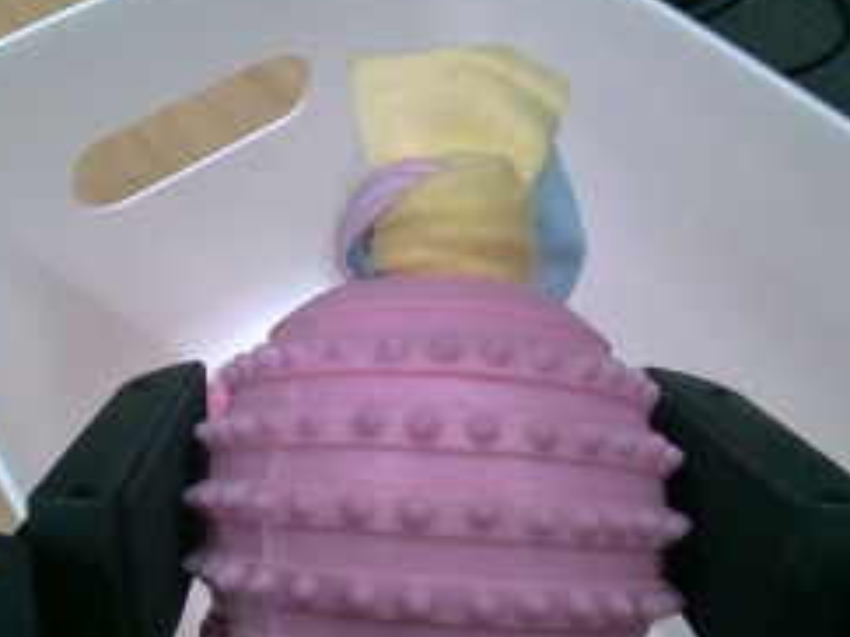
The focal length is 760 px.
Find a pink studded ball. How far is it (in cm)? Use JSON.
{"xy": [445, 526], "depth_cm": 6.6}
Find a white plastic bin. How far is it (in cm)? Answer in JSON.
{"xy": [806, 278], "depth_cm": 19.0}
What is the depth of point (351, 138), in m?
0.28
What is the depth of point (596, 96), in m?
0.21
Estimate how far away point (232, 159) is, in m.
0.25
